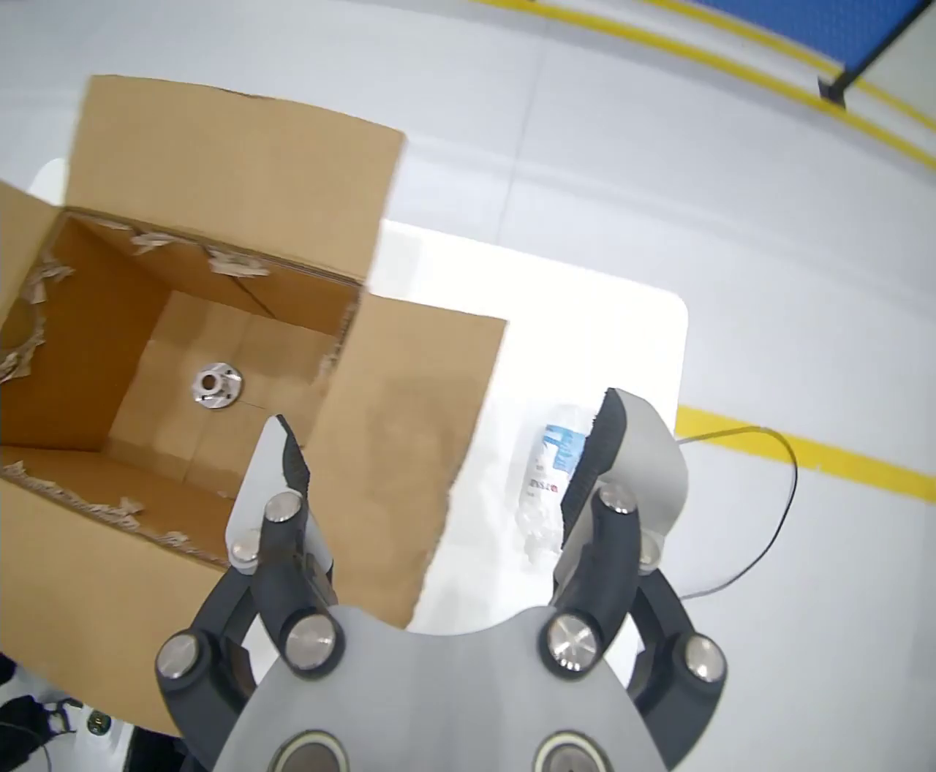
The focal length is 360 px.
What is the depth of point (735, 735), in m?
0.884
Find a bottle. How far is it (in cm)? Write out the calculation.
Position in the image: (553, 459)
Opposite edges: (530, 560), (569, 405)
Apparent span = sqrt((569 - 530)^2 + (560 - 405)^2) = 160 px
Actual span: about 18.2 cm
Distance from the camera = focal length * actual span / apparent span = 360 * 18.2 / 160 = 41.0 cm
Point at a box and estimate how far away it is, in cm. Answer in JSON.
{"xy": [216, 226], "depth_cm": 28.2}
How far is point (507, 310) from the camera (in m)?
0.458
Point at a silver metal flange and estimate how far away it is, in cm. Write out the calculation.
Position in the image: (216, 387)
Opposite edges: (191, 385), (241, 385)
Apparent span = 241 - 191 = 50 px
Actual span: about 5.9 cm
Distance from the camera = focal length * actual span / apparent span = 360 * 5.9 / 50 = 42.5 cm
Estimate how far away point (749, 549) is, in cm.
98.1
